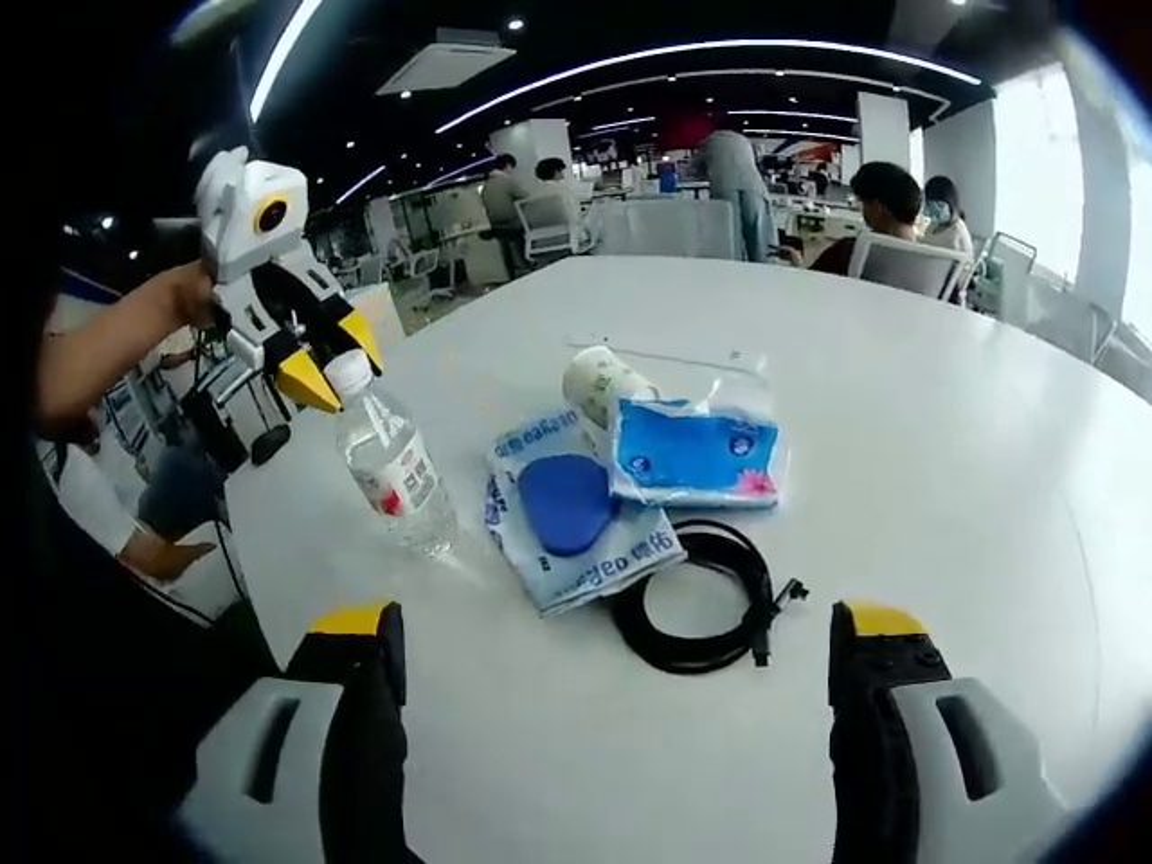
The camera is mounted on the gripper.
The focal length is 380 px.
Would the blue tissue pack near (681, 454) go between two walls 17 cm apart? Answer yes or no.
Yes.
Camera-wise, the blue-and-white packet near (638, 544) or the bottle, which is closer?
The bottle.
